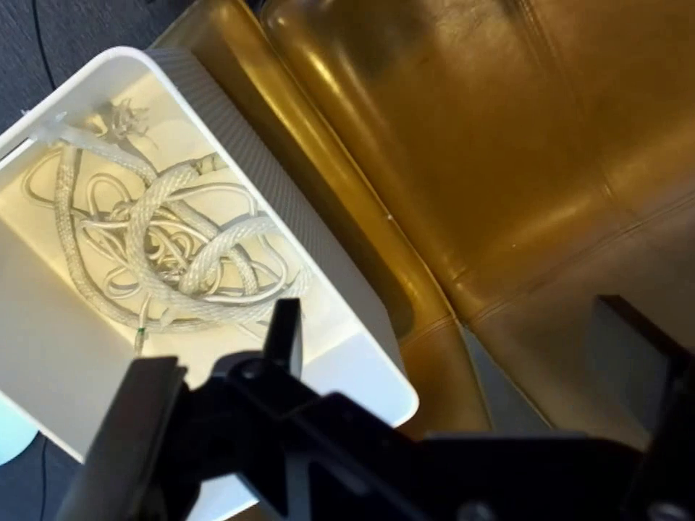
So how far away from us is the white storage container at (x=354, y=370) in this picture?
The white storage container at (x=354, y=370) appears at a camera distance of 564 mm.
So how far away from us is pixel (x=497, y=307) in this picture?
Pixel (x=497, y=307) appears at a camera distance of 585 mm.
So how far away from us is pixel (x=523, y=55) in this picture?
Pixel (x=523, y=55) appears at a camera distance of 519 mm.
So how far away from us is pixel (x=560, y=127) in this picture?
Pixel (x=560, y=127) appears at a camera distance of 549 mm.
So how far away from us is pixel (x=413, y=320) in this picture?
Pixel (x=413, y=320) appears at a camera distance of 609 mm.
So how far away from us is pixel (x=664, y=48) in this picture?
Pixel (x=664, y=48) appears at a camera distance of 524 mm.
Can you tell if pixel (x=441, y=188) is more than 1000 mm away from the camera? (Y/N)
N.
